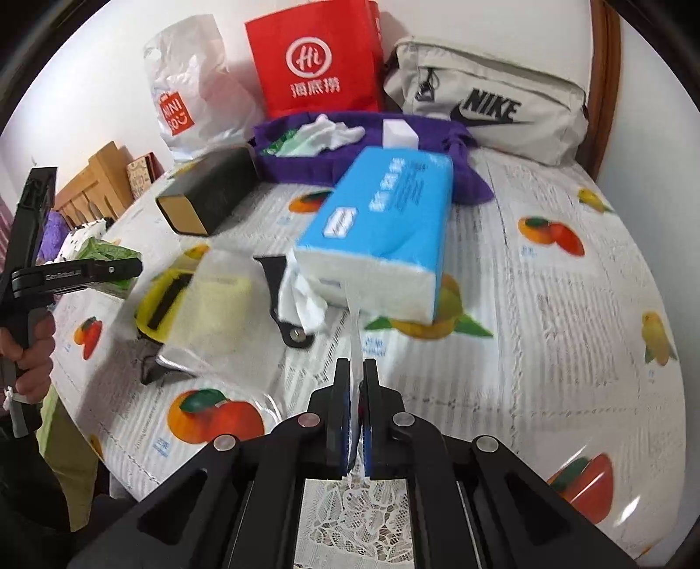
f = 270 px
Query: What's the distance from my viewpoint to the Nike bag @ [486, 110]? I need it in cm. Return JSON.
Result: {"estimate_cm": 30.6}
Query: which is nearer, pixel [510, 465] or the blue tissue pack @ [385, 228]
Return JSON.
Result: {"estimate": "pixel [510, 465]"}
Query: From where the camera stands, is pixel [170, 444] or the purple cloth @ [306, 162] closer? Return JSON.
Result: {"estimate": "pixel [170, 444]"}
